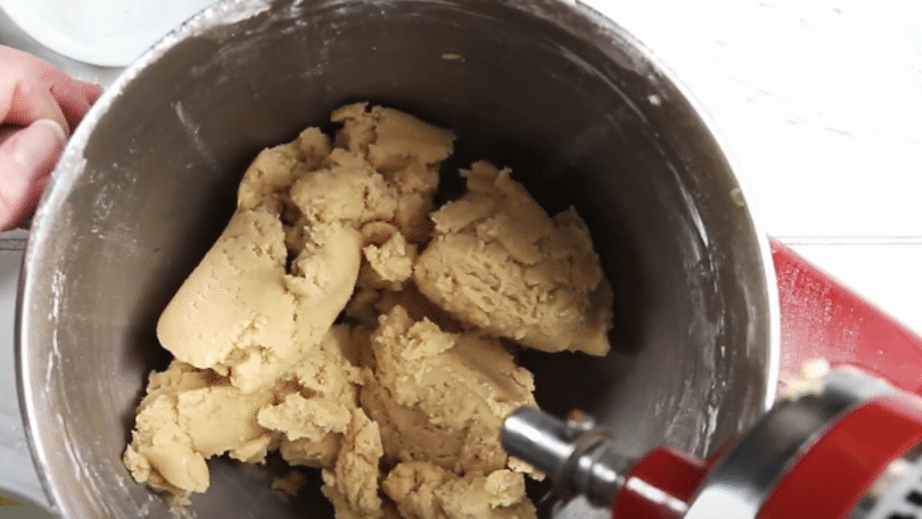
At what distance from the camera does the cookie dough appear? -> 15.9 in
